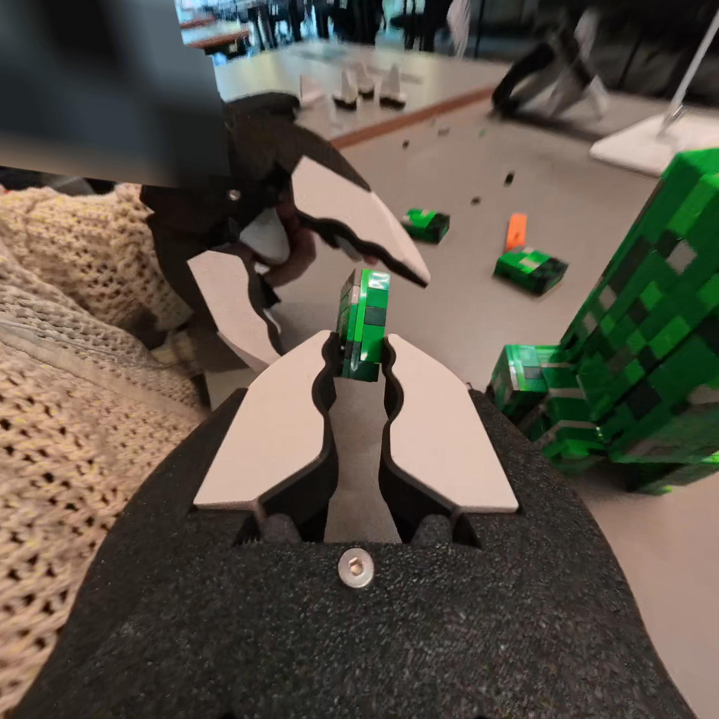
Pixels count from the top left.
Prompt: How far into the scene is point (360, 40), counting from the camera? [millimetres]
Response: 3205

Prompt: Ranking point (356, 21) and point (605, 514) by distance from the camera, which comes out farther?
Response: point (356, 21)

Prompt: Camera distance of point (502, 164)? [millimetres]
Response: 423

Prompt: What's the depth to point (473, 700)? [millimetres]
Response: 37

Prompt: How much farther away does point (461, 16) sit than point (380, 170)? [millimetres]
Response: 1944

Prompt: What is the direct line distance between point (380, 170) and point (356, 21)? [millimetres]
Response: 4142

